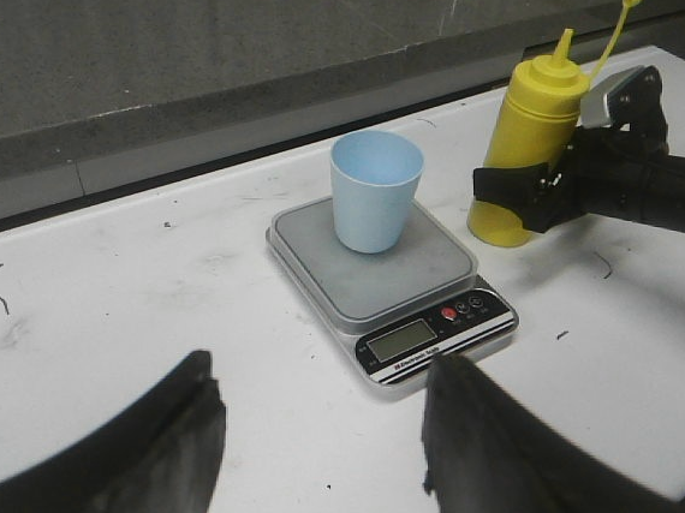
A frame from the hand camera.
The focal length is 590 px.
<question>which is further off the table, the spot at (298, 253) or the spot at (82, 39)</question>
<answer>spot at (82, 39)</answer>
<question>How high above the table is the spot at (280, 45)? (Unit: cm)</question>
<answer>9.8</answer>
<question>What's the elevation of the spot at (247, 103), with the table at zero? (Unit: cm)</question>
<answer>7.6</answer>
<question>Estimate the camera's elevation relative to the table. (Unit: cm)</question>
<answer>38.1</answer>
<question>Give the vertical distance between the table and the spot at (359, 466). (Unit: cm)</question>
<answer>0.0</answer>
